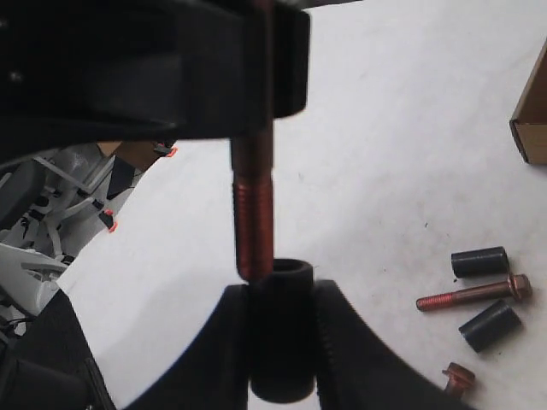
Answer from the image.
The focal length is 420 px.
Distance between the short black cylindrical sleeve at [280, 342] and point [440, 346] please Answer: 20.7 centimeters
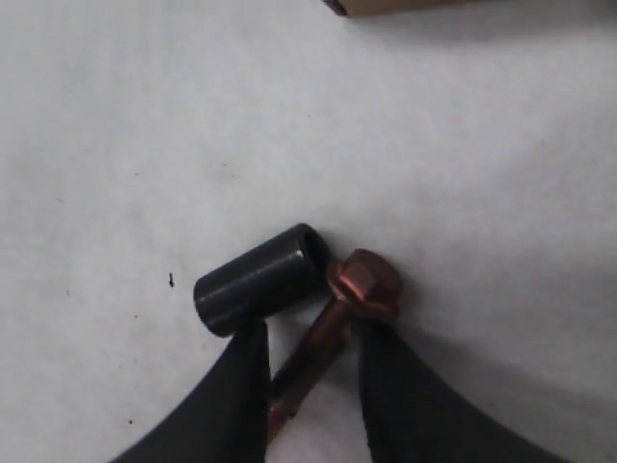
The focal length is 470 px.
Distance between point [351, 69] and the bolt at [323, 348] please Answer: 6.5 centimeters
